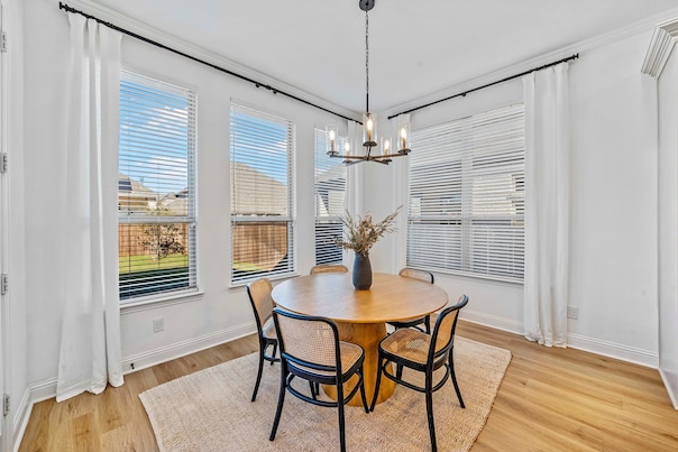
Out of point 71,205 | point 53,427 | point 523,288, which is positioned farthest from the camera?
point 523,288

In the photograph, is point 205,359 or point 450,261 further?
point 450,261

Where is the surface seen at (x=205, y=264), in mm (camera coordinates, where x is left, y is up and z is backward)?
(1338, -388, -2950)

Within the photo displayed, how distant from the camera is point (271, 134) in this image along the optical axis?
3561 millimetres

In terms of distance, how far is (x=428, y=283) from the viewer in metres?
2.51

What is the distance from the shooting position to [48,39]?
2.13 meters

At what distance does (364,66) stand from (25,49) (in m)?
2.77

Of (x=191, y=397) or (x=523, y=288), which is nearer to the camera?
(x=191, y=397)

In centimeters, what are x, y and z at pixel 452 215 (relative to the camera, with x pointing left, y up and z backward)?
(-147, 12, -386)

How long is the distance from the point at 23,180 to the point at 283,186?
225 centimetres

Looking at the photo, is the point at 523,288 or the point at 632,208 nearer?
the point at 632,208

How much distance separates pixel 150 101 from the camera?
2.65 metres

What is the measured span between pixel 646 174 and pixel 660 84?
717 mm

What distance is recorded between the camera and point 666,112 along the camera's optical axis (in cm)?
234

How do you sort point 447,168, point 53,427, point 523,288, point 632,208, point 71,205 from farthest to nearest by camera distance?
point 447,168 → point 523,288 → point 632,208 → point 71,205 → point 53,427

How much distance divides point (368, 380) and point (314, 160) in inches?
111

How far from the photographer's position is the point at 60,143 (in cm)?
214

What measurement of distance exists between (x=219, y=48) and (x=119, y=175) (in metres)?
1.54

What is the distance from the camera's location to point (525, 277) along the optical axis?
3138 mm

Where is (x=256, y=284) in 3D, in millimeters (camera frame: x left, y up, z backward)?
(614, -437, -2185)

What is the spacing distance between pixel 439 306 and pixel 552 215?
2.00 m

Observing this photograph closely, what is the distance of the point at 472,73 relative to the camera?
3.44 m

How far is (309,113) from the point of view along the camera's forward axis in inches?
155
